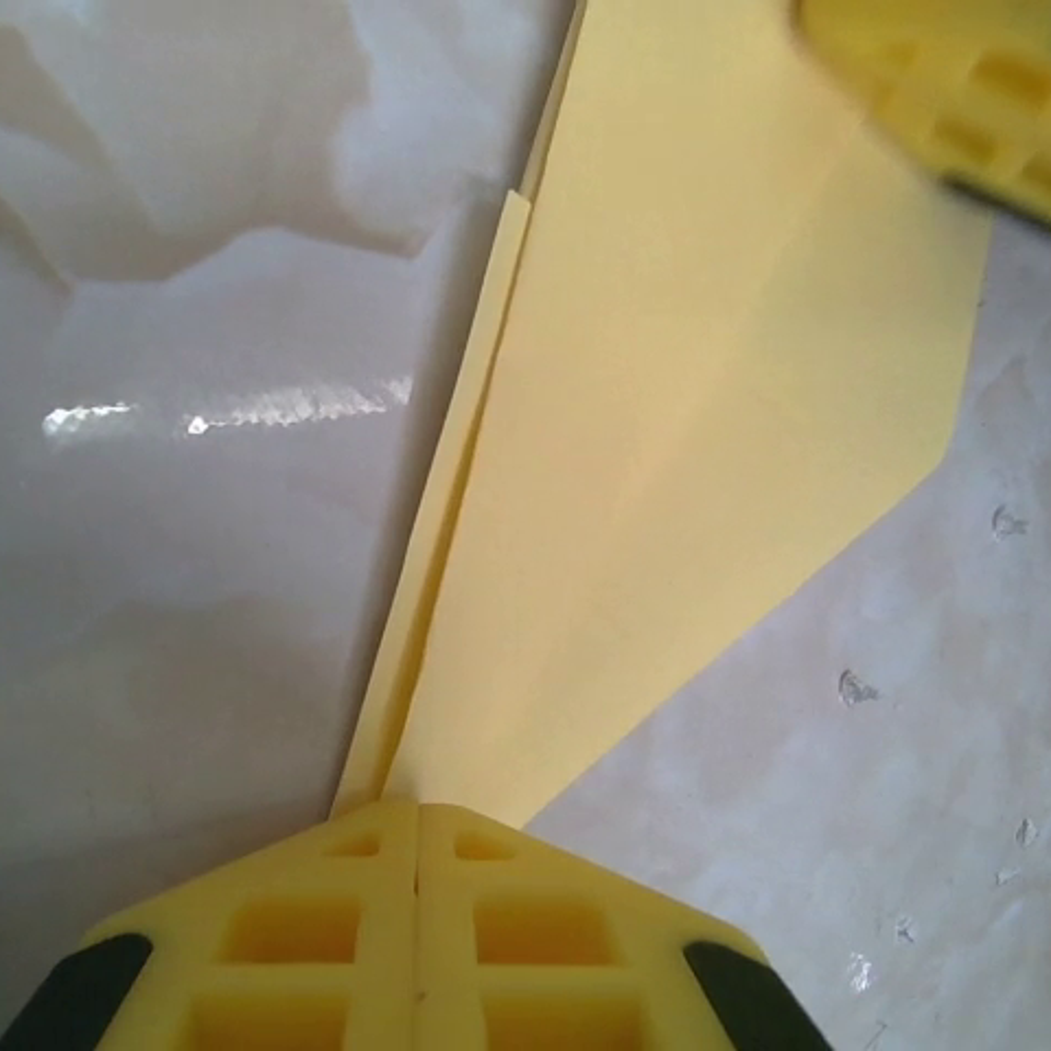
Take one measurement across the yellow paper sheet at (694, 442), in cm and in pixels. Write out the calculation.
Real size ≈ 9.8 cm
Edge pixels: (604, 751), (807, 58)
Size in the image = √((807 − 604)² + (751 − 58)²) = 722 px
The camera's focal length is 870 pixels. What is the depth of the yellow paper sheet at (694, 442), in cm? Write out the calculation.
Depth = focal length × real size / size in the image = 870 × 9.8 / 722 = 11.8 cm
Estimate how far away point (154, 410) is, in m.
0.08
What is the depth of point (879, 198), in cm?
13.0
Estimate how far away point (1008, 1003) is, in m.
0.19
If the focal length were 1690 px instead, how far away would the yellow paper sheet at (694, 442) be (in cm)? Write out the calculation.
Depth = focal length × real size / size in the image = 1690 × 9.8 / 722 = 22.9 cm
